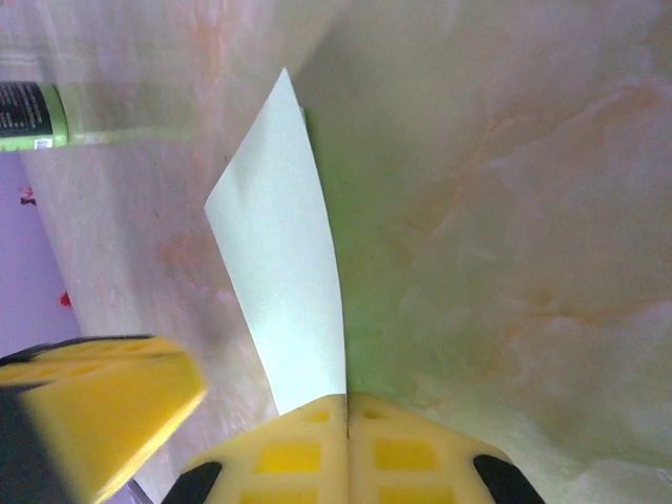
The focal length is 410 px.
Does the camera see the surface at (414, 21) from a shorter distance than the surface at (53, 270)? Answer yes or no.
Yes
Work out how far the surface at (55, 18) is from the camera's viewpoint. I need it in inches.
10.5 in
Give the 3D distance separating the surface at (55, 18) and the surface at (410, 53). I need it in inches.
11.6 in
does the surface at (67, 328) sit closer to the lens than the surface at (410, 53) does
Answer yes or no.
No
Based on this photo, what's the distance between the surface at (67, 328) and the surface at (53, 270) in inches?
3.7 in
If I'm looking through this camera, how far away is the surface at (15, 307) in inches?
23.9 in
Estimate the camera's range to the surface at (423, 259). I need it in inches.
3.8 in
